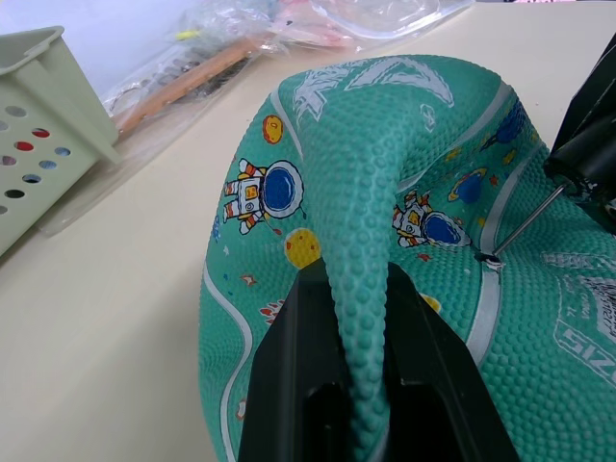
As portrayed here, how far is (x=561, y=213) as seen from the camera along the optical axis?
0.453 feet

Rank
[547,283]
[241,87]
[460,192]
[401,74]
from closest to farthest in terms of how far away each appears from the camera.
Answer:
1. [401,74]
2. [547,283]
3. [460,192]
4. [241,87]

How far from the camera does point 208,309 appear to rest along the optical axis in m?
0.138

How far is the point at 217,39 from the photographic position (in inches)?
20.41

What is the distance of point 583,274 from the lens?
0.386 ft

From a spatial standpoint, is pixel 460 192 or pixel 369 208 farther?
pixel 460 192

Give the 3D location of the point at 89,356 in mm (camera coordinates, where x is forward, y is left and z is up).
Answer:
(233, 135, -79)

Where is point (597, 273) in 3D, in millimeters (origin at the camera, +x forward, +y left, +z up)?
(119, -91, -14)

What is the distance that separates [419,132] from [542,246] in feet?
0.277

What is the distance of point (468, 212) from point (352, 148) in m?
0.086

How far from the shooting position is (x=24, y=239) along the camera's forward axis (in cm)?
33.0

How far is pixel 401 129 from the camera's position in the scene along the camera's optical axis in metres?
0.070

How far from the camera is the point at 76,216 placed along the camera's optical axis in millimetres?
342

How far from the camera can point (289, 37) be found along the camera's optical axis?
47.0cm

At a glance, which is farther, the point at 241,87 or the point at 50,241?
the point at 241,87

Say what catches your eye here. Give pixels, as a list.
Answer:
- thin metal needle (525, 223)

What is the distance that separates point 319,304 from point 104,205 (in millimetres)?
339
